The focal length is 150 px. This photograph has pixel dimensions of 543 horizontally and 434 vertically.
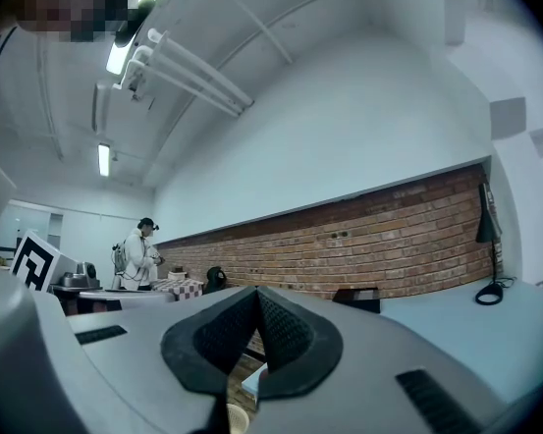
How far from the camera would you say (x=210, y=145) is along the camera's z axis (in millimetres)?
1875

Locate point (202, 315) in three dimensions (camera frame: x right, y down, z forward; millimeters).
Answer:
(-32, 49, 59)

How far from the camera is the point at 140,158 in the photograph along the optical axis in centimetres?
231.3

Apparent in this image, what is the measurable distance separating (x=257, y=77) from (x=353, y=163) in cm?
165.4

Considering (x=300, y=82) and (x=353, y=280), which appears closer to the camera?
(x=353, y=280)

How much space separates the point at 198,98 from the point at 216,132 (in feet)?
1.77

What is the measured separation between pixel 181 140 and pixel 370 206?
297.9 cm

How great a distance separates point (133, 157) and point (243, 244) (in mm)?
3207

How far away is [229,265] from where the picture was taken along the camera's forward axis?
1.55 meters

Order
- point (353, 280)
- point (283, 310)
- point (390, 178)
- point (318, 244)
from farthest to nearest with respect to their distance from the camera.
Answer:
point (318, 244) > point (353, 280) > point (390, 178) > point (283, 310)

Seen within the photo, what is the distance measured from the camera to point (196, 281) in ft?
6.22

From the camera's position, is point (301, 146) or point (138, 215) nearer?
point (301, 146)

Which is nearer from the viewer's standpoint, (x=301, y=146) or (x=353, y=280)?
(x=353, y=280)

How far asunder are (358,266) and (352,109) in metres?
1.07

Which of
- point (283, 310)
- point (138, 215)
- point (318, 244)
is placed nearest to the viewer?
point (283, 310)

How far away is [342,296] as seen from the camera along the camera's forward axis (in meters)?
0.78

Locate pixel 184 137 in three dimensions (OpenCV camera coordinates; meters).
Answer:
(-1.545, -1.426, 2.171)

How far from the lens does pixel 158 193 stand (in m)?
3.28

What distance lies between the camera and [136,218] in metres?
3.09

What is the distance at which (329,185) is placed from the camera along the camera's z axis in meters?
0.92

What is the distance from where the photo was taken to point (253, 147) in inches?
53.49

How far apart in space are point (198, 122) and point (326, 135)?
2055mm

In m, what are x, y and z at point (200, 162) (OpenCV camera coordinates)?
(-1.053, -0.823, 1.977)
